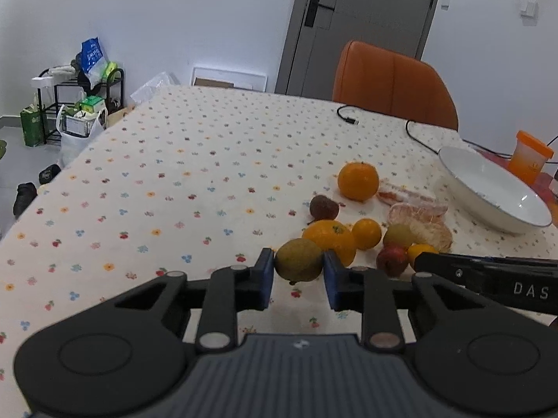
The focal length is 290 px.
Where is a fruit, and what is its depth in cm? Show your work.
Location: (358, 180)
Opposite edges: (337, 182), (379, 182)
Span in the image = 379 − 337 = 42 px
Physical span ≈ 4.3 cm
Depth = focal length × physical span ÷ span in the image = 290 × 4.3 ÷ 42 = 29.7 cm
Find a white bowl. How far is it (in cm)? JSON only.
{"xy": [487, 189], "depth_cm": 40.5}
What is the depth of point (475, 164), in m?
0.429
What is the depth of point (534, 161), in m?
0.479
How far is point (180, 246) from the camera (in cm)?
19.2
